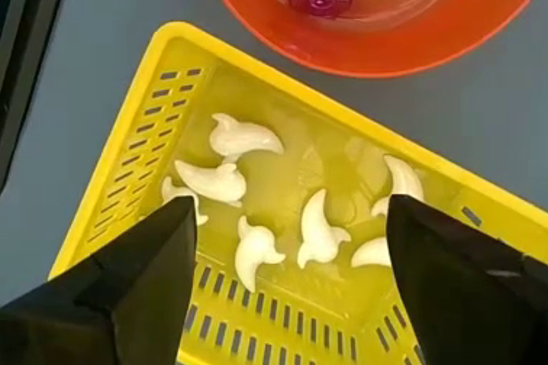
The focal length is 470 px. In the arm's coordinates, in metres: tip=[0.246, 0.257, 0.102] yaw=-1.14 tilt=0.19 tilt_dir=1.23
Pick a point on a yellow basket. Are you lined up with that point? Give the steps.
Yellow basket: at (308, 339)
Spot straight below the gripper: (307, 133)
Error right in the image ≈ 0.004 m
Error up in the image ≈ -0.090 m
Image right, in the arm's axes = (cos(yaw), sin(yaw)) = (cos(-1.14), sin(-1.14)) = (0.418, -0.909)
Image up, in the arm's axes = (-sin(yaw), cos(yaw)) = (0.909, 0.418)
Move = error right * image right + error up * image up = 0.004 * (0.418, -0.909) + (-0.090) * (0.909, 0.418) = (-0.080, -0.041) m
Goal = tip + move = (0.246, 0.257) + (-0.080, -0.041) = (0.166, 0.216) m
Length of the move = sqrt((-0.080)^2 + (-0.041)^2) = 0.090 m
Lined up (within 0.02 m)? 0.090 >= 0.02, so no
